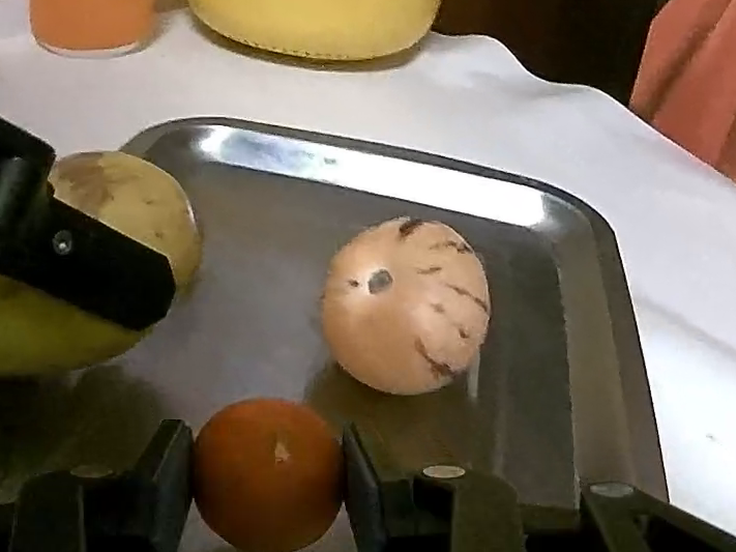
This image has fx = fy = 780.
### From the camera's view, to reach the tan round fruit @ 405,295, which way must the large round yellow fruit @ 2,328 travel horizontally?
right

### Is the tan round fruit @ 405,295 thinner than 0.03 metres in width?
nope

